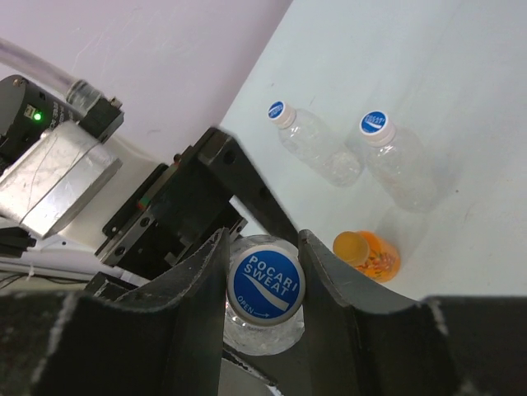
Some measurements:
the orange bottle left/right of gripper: Right
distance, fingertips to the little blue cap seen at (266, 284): 0.035 m
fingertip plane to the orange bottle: 0.116 m
